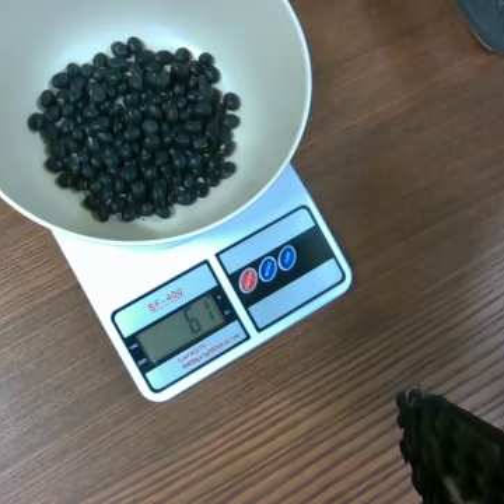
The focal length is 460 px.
horizontal and vertical fingertip correction for the bean-filled bowl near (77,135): left 7.1 centimetres, up 1.8 centimetres
jaw tip to the display distance: 18.4 centimetres
approach-axis distance from fingertips to the bean-filled bowl: 19.5 centimetres
